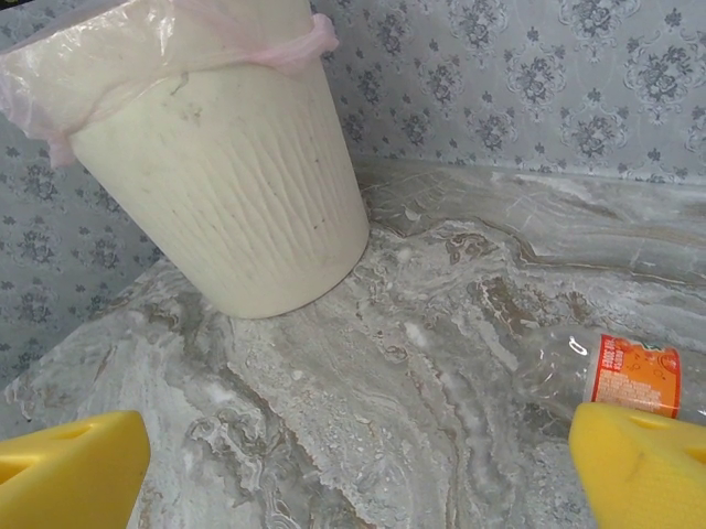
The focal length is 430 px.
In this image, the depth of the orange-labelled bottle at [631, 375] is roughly twenty-five centimetres.
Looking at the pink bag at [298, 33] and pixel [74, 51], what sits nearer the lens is pixel [74, 51].
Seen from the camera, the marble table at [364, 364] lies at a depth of thirty-eight centimetres.
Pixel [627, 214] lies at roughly forty-one centimetres from the camera.
